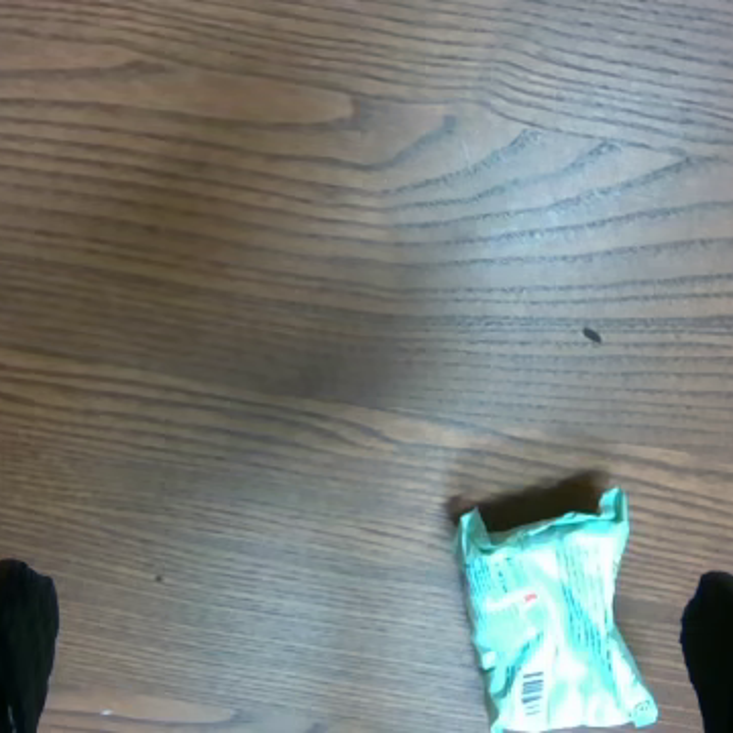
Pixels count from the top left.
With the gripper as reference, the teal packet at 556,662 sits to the right.
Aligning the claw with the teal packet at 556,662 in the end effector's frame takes 0.083 meters to the right and 0.164 meters down.
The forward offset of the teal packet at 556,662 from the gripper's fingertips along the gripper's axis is 0.127 meters.
